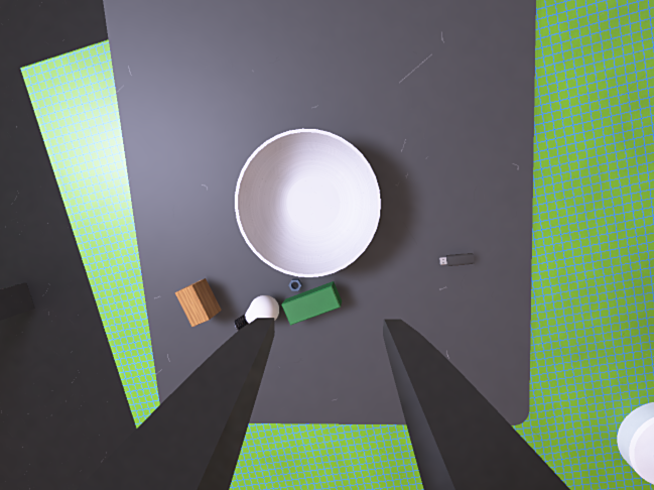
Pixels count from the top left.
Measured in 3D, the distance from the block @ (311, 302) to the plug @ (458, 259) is 6.5 in.
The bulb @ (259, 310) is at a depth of 15.6 in.
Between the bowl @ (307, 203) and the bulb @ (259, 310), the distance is 5.1 in.
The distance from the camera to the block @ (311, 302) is 15.6 in.
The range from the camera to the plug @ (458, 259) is 15.2 in.
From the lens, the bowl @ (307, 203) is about 15.7 in away.
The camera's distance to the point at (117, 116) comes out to 16.4 in.
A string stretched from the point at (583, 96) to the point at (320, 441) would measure 19.0 in.
